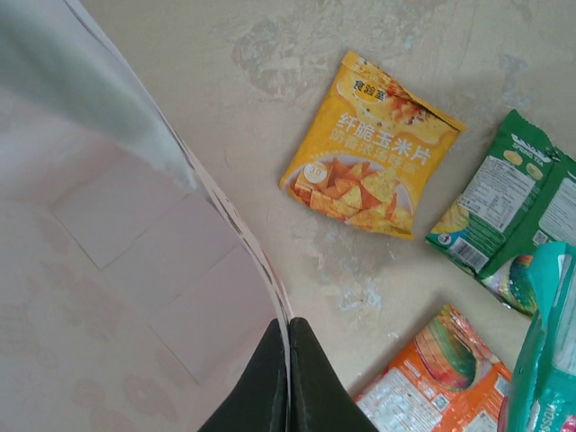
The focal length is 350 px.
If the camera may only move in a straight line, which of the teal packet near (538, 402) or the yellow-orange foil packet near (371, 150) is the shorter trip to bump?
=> the teal packet
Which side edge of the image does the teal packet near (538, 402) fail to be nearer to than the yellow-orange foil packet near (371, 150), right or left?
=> left
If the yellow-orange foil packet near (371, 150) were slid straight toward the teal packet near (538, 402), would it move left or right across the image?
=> right
